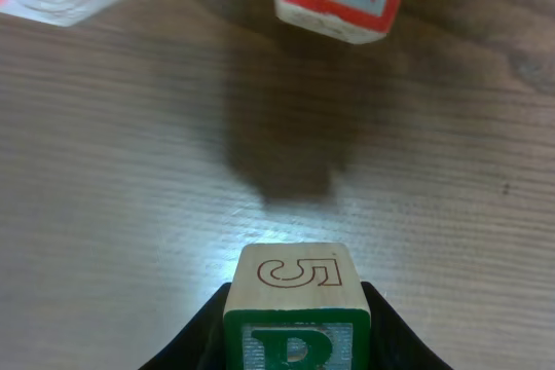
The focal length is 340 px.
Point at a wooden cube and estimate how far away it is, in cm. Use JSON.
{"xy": [295, 309], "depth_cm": 6.7}
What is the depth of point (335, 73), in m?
0.112
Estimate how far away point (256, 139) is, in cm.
11.9
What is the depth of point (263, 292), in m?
0.073
